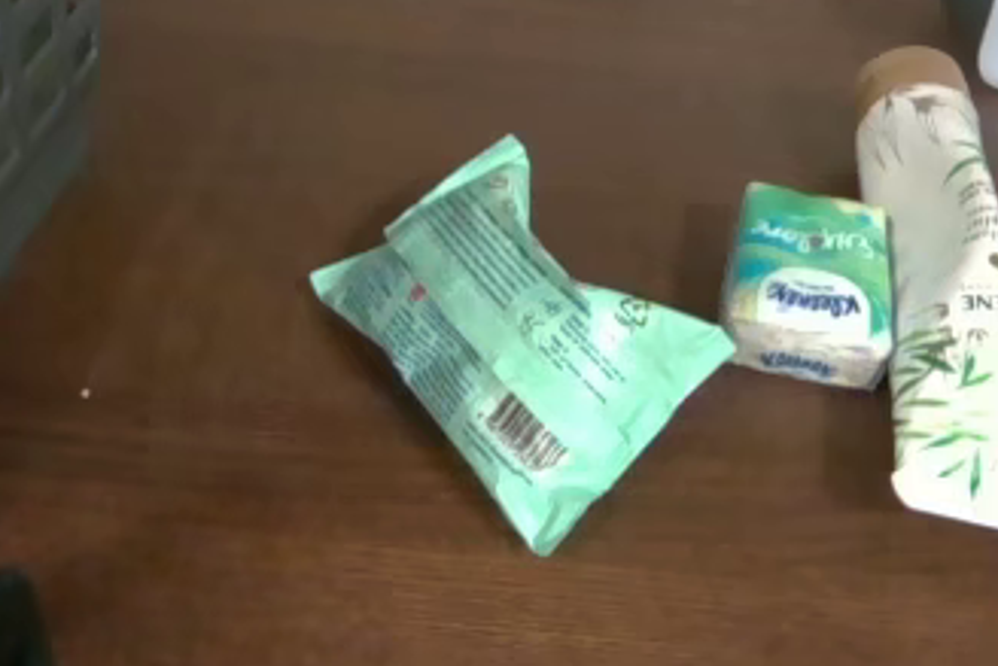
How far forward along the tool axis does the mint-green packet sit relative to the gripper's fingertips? around 6.4 inches
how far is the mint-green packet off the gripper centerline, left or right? 0.1 inches right
